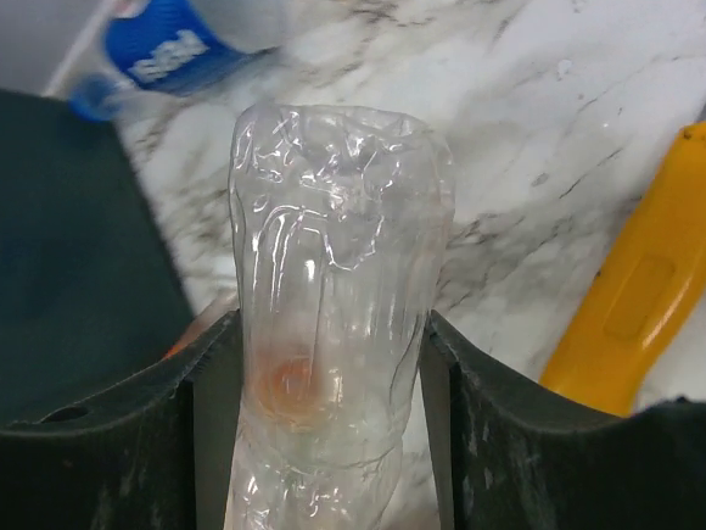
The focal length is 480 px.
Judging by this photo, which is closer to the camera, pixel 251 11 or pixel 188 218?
pixel 251 11

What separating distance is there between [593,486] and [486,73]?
180mm

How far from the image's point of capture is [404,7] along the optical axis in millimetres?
209

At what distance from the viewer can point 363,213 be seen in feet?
0.486

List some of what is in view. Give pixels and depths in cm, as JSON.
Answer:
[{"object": "yellow handle", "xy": [644, 294], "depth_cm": 15.4}]

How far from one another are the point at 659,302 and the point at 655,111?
6.5cm

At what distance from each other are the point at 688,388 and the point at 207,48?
245mm

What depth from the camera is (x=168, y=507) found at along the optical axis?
8.0 centimetres

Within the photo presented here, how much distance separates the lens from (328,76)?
0.239m

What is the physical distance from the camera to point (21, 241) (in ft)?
0.873

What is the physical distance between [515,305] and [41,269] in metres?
0.253

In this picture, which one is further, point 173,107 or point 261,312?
point 173,107

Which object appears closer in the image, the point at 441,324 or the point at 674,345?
the point at 441,324

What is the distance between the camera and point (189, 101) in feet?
1.006

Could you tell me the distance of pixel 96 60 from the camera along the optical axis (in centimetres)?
34.9

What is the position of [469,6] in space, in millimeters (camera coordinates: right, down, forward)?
(48, -106, 193)

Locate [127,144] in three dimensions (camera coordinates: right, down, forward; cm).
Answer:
(-16.9, -9.0, 35.5)

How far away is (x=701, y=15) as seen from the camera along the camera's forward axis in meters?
0.149
